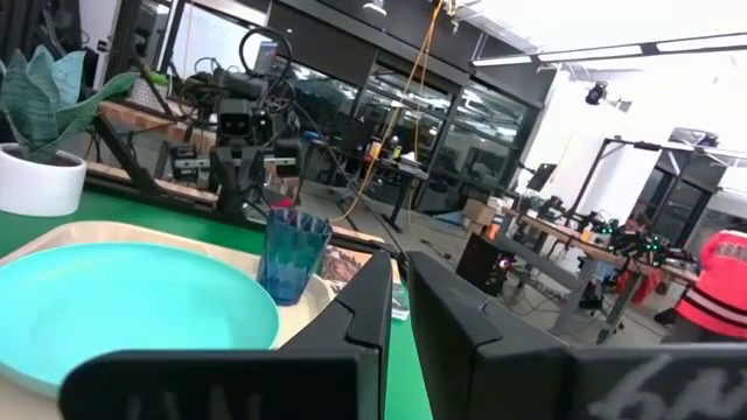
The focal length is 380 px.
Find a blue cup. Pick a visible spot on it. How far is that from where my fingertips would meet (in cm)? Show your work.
Where the fingertips would meet: pixel (407, 274), depth ≈ 10.9 cm
Blue cup: pixel (297, 232), depth ≈ 47.5 cm
Forward = object depth - fingertip depth = 47.5 - 10.9 = 36.6 cm
Right of the fingertips ≈ -10.3 cm
Down from the fingertips ≈ 1.0 cm
Total distance = √(forward² + right² + down²) = √(36.6² + (-10.3)² + 1.0²) = 38.0 cm
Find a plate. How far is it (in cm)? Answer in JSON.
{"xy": [99, 298], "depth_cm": 37.8}
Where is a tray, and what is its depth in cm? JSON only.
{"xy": [102, 232], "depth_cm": 48.6}
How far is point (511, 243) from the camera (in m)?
3.614
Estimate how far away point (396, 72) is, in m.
4.526
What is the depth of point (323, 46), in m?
4.204
